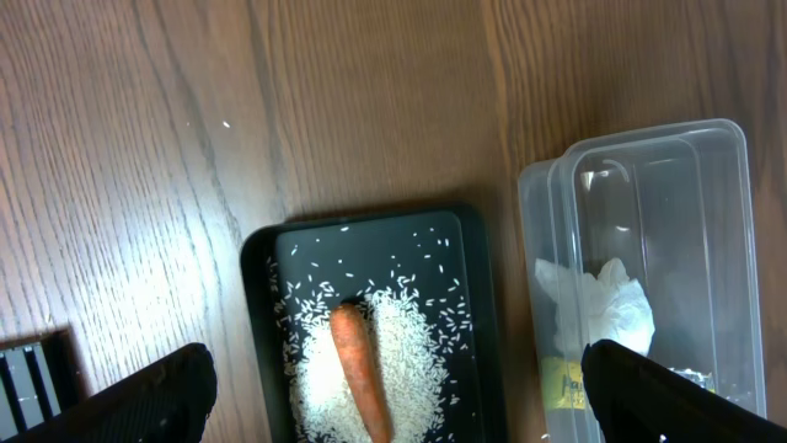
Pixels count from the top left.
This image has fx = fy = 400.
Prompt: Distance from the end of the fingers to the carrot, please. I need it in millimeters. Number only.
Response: 232

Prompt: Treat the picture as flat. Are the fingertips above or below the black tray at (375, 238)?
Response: below

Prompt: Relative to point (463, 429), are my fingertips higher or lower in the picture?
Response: higher

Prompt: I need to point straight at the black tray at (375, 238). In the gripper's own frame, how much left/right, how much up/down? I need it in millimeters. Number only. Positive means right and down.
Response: (-17, 89)

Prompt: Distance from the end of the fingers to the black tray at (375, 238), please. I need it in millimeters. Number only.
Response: 245

